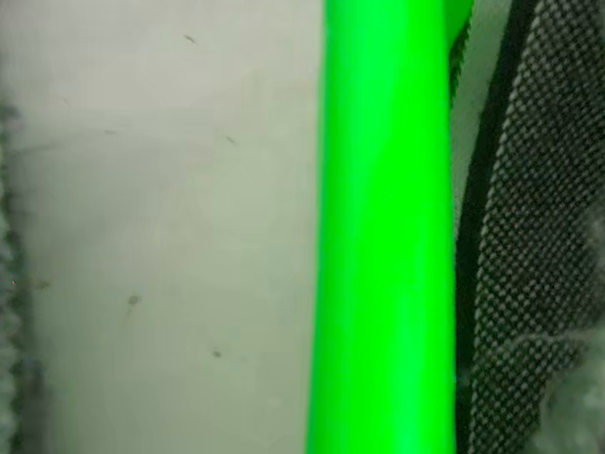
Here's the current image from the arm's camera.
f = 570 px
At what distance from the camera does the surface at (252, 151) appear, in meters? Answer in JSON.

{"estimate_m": 0.166}

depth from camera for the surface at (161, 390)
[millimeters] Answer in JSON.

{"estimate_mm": 148}

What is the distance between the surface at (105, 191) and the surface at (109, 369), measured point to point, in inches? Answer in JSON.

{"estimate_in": 1.6}

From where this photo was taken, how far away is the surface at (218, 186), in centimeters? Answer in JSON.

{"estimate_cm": 16.2}

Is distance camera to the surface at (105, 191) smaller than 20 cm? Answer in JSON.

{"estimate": true}

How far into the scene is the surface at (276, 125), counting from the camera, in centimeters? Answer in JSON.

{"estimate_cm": 16.9}

